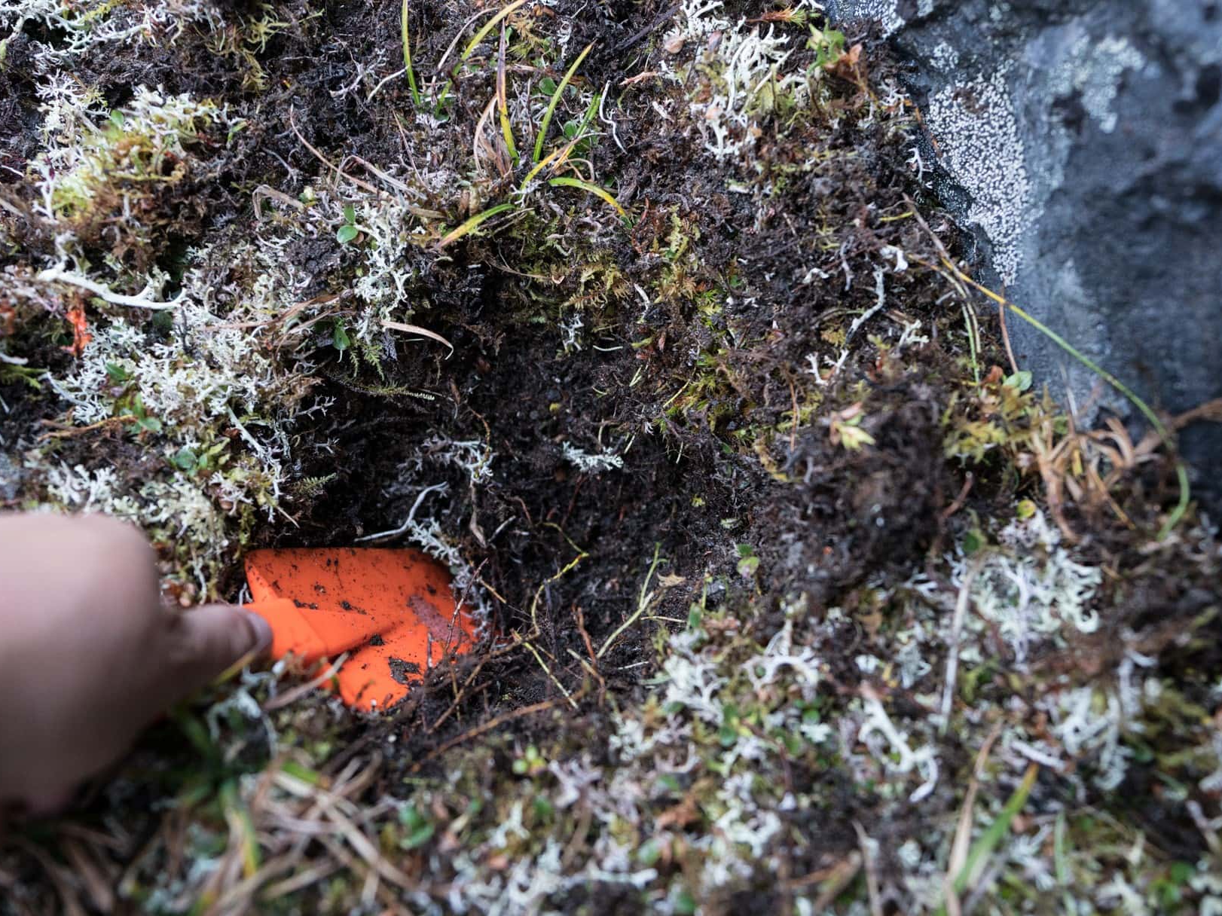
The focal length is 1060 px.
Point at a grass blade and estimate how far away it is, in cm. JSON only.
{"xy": [1114, 384], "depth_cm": 41.0}
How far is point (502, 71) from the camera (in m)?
0.506
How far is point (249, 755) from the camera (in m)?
0.391
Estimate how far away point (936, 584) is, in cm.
41.6
